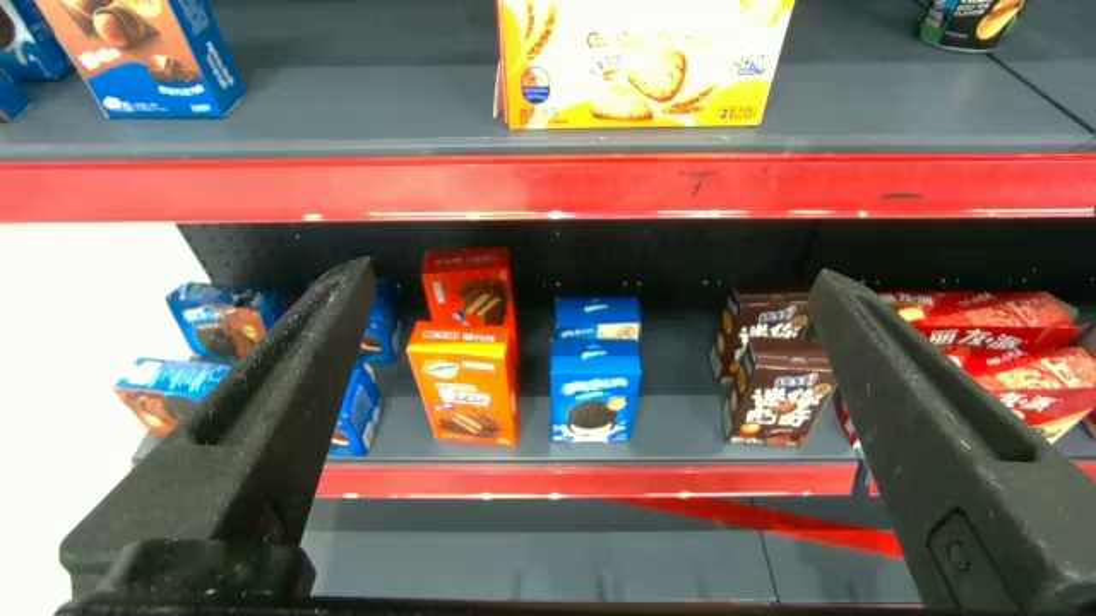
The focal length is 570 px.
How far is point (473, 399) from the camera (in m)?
0.608
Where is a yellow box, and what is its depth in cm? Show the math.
Pixel: (613, 62)
Edges: (500, 65), (774, 65)
Span in pixels = 774 - 500 = 274 px
Real span ≈ 16.6 cm
Distance from the camera = focal length × real span / span in pixels = 570 × 16.6 / 274 = 34.5 cm
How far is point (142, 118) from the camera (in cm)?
40.2
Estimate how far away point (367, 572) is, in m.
0.964
